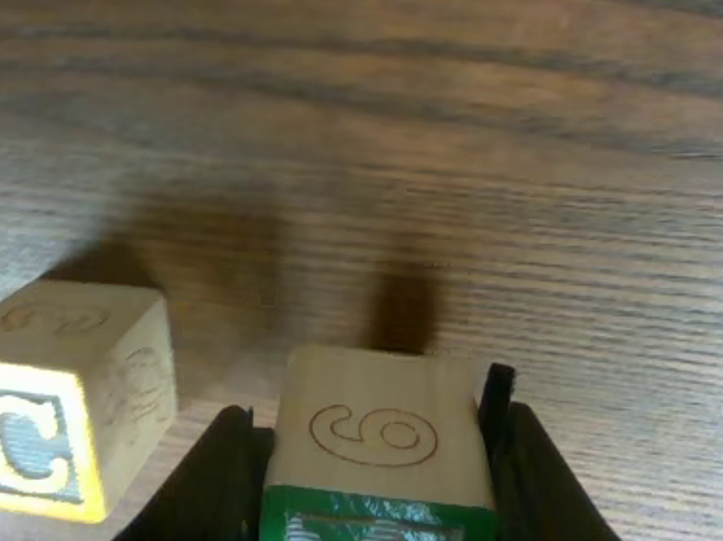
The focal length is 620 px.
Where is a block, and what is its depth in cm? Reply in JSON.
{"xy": [48, 378], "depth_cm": 9.6}
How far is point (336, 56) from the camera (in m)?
0.10
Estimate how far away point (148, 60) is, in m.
0.11
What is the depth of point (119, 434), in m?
0.11
